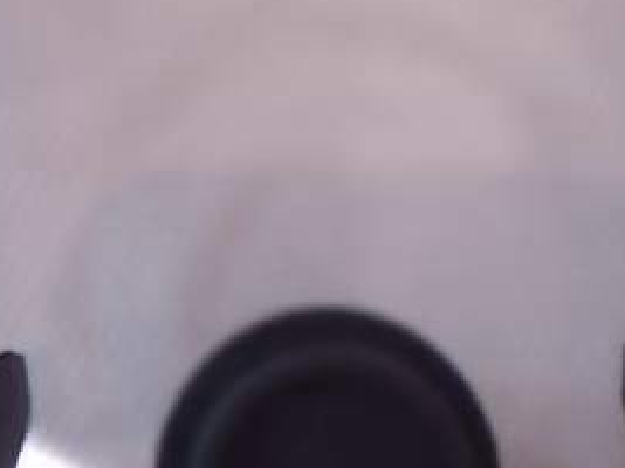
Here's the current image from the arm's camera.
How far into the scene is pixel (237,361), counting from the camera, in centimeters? 11.9 centimeters.
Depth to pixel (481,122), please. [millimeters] 153 millimeters.
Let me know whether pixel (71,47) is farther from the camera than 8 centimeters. Yes.
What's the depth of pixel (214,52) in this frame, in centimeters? 14.7 centimeters.
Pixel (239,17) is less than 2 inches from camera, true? No.
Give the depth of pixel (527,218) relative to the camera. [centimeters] 15.4 centimeters.
